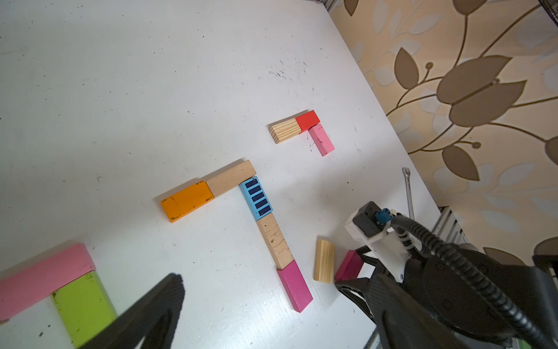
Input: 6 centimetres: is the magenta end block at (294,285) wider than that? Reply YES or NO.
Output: NO
